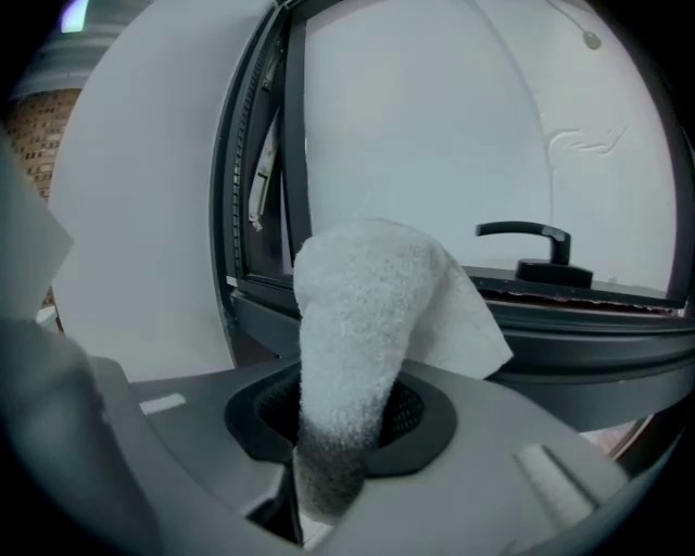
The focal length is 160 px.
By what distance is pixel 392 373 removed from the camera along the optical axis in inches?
2.77

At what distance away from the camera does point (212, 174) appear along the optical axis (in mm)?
191

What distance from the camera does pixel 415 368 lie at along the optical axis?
0.251 feet

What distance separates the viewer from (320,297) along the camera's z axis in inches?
2.99

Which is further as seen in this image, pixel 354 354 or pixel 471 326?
pixel 471 326

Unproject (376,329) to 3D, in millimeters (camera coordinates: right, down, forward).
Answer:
(13, 24, 71)

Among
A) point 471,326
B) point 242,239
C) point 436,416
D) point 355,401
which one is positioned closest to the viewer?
point 436,416

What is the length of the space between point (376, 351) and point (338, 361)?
0.058 feet

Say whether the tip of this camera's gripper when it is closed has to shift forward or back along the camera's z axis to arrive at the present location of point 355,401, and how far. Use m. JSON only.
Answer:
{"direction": "back", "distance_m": 0.041}

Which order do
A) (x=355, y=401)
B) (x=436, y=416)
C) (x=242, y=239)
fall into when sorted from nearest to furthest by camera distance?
(x=436, y=416) < (x=355, y=401) < (x=242, y=239)

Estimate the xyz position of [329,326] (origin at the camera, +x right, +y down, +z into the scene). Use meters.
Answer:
(-0.008, 0.023, 0.071)

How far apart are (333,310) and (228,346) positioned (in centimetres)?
32.1

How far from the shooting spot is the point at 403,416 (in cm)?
6.3

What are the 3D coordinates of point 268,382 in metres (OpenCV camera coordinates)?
(-0.035, 0.047, 0.061)

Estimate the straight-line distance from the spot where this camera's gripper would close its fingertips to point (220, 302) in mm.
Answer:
252

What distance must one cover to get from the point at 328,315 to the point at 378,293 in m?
0.024

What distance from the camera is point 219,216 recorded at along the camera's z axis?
212 mm

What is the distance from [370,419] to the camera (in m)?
0.064

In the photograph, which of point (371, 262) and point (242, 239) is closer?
point (371, 262)

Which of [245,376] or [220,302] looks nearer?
[245,376]

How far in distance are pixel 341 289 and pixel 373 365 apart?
0.038 meters

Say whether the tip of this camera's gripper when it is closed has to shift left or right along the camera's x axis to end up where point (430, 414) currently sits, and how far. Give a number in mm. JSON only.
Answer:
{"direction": "right", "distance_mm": 37}

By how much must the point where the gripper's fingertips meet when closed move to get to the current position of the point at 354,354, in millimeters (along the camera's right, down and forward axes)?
(10, -18, -38)

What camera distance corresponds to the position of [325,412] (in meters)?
0.064

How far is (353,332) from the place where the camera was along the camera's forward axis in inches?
2.74

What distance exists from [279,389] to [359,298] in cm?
5.7
